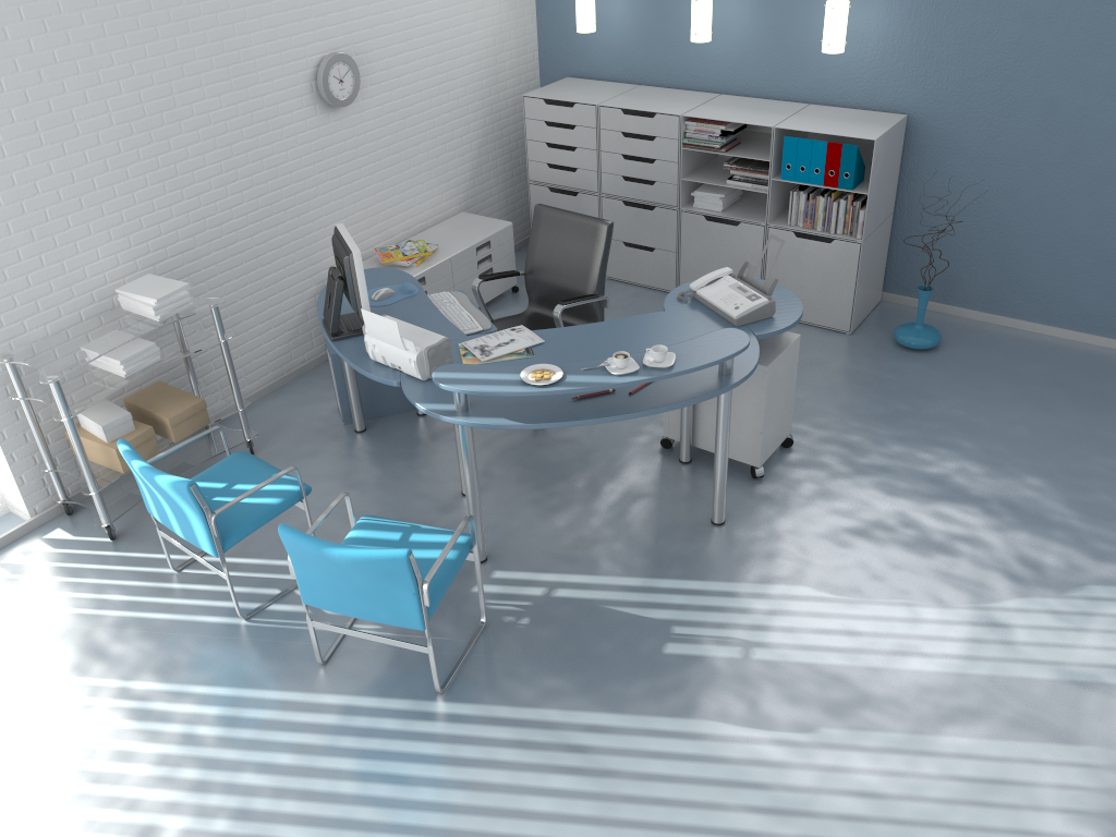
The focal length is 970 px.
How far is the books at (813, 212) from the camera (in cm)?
554.3
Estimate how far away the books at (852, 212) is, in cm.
543.2
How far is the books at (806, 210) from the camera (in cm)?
556.3
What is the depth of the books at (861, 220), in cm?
539.3
